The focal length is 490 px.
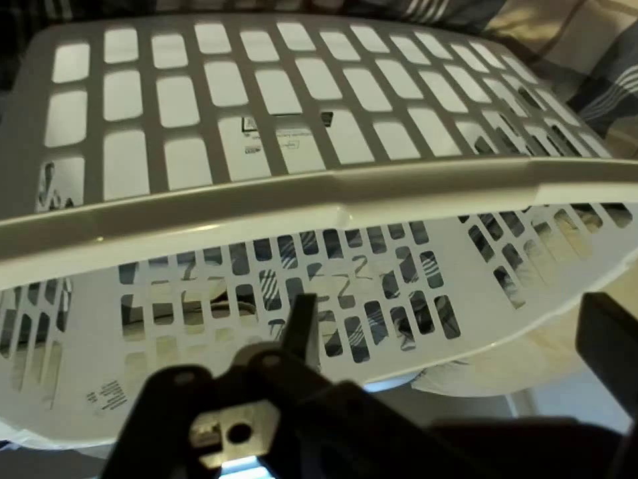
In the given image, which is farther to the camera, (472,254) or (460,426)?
(472,254)

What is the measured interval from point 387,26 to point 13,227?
35.7cm

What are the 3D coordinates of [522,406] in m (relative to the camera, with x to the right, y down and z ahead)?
(0.697, 0.573, 1.619)

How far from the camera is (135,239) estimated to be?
225 millimetres

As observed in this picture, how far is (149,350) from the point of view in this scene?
561 mm

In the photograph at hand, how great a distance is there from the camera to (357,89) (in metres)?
0.36

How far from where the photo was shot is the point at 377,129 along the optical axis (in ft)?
1.07

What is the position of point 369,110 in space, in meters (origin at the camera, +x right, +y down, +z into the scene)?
(0.036, -0.090, 0.340)

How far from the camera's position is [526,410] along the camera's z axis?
1.60m

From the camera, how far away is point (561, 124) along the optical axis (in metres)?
0.40

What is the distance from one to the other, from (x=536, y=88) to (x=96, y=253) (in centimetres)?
40.7

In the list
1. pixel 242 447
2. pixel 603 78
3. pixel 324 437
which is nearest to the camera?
pixel 324 437

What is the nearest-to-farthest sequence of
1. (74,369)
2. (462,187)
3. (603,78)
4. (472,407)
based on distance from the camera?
1. (462,187)
2. (74,369)
3. (603,78)
4. (472,407)

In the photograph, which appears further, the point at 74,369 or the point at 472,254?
the point at 472,254

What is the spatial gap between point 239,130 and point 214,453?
0.753 ft

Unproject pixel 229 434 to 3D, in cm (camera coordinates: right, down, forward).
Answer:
(-2.0, 4.5, 11.5)

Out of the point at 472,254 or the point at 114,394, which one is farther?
the point at 472,254

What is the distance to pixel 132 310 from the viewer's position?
1.925 ft

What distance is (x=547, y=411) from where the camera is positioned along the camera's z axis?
151.0cm

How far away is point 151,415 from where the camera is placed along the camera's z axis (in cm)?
9.8

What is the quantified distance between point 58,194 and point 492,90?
1.087 feet

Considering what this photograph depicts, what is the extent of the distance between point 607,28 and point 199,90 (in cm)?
46.0

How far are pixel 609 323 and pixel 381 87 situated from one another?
270 mm
